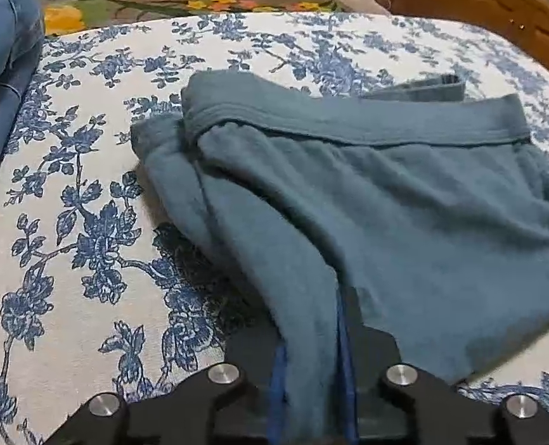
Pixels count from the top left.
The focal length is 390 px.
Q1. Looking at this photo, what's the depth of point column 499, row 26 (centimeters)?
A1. 121.7 centimeters

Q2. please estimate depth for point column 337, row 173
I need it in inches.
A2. 5.6 inches

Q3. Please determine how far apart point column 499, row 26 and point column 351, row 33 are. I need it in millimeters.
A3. 1340 millimeters

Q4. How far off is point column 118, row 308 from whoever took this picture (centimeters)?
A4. 13.7 centimeters

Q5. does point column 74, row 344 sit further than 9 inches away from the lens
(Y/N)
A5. N

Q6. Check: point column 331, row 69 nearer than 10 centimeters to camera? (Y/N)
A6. N

